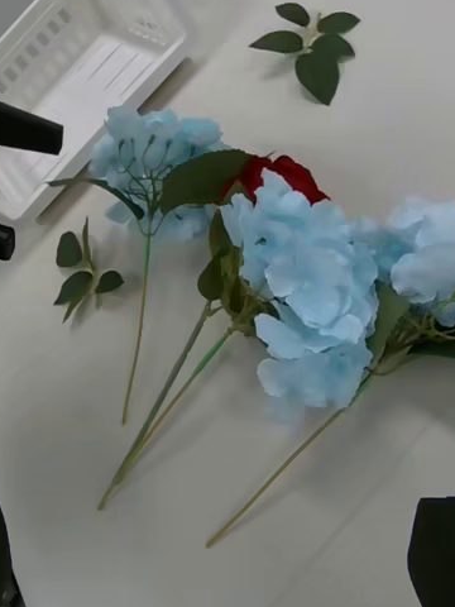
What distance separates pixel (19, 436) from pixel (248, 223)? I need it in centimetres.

34.6

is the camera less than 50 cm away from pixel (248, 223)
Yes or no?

yes

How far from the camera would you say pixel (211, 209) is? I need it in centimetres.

47.3

